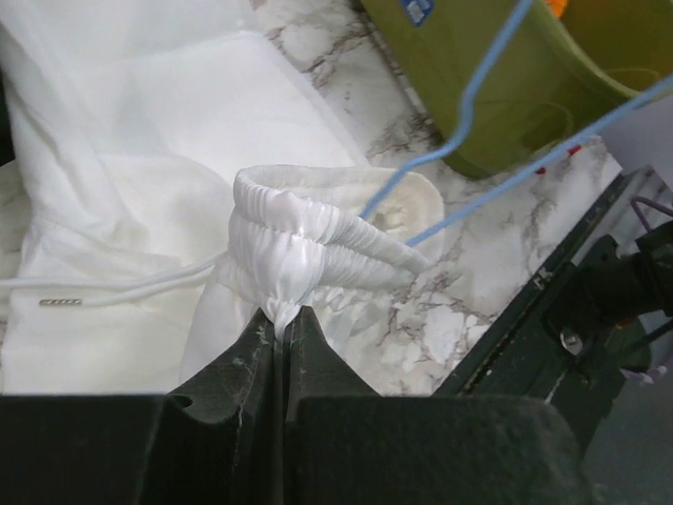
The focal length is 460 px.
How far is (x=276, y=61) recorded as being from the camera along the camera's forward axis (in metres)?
0.43

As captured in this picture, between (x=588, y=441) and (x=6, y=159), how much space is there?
1.767 feet

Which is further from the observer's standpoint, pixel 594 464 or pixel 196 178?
pixel 594 464

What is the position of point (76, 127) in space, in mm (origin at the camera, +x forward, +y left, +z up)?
(256, 152, 73)

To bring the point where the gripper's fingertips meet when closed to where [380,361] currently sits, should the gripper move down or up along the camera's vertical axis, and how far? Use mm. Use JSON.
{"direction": "down", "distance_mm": 67}

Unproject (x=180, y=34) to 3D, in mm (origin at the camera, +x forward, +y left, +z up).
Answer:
(357, 125, 175)

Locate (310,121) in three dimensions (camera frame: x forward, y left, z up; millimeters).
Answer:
(420, 24, 120)

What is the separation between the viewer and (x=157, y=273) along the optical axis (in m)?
0.28

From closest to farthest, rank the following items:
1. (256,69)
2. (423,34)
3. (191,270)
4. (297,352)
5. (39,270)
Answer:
(297,352) → (39,270) → (191,270) → (256,69) → (423,34)

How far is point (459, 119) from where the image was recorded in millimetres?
452

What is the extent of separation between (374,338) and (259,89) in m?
0.24

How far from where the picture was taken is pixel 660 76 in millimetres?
516

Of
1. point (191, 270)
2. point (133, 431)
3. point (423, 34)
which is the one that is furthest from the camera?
point (423, 34)

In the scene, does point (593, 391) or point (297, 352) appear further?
point (593, 391)

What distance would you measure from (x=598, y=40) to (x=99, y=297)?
2.009 ft

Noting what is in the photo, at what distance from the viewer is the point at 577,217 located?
1.920 ft

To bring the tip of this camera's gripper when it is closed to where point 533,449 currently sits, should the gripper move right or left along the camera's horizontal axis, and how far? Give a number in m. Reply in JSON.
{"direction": "right", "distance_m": 0.030}

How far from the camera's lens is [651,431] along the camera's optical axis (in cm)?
49.5

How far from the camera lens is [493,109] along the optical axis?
1.379 ft

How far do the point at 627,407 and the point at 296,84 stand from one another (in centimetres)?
47.4

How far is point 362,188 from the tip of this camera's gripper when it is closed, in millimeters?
94

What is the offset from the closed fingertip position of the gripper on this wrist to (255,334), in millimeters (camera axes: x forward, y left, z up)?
(-36, 4, 0)

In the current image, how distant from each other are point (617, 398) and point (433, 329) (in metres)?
0.24

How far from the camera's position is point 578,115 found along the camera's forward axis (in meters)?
0.40

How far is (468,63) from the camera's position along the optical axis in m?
0.42

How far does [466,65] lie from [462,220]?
14.8 cm

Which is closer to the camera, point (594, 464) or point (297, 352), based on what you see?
point (297, 352)
